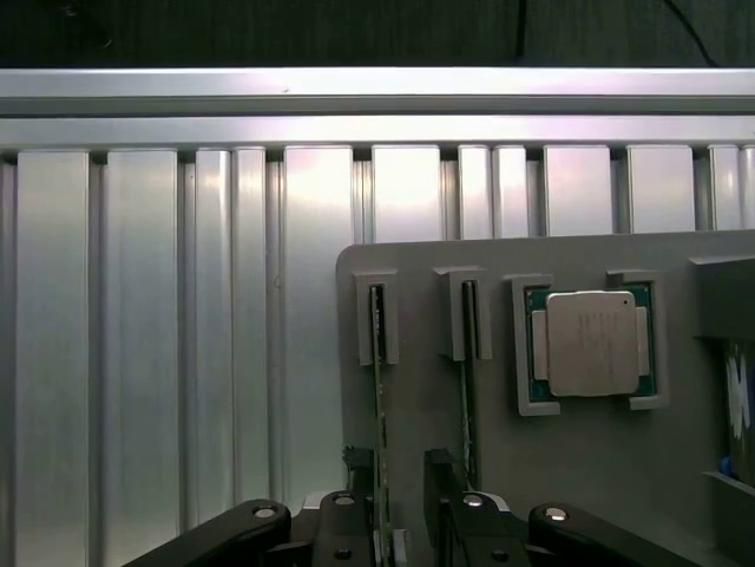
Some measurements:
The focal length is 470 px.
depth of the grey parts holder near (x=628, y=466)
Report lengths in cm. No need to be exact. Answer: 20cm
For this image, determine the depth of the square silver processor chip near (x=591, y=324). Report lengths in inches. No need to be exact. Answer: 7in
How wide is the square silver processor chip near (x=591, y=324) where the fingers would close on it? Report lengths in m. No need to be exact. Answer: 0.04m
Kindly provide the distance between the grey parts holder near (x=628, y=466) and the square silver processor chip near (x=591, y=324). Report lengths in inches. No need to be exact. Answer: 3in
